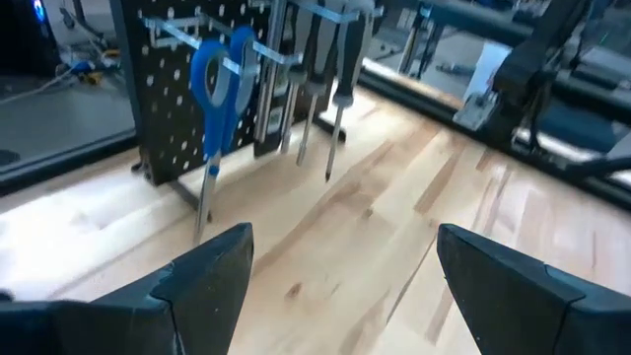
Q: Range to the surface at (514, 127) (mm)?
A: 566 mm
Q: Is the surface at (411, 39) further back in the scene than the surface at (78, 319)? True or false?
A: true
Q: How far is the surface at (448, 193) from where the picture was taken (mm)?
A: 464 mm
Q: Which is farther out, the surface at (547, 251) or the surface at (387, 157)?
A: the surface at (387, 157)
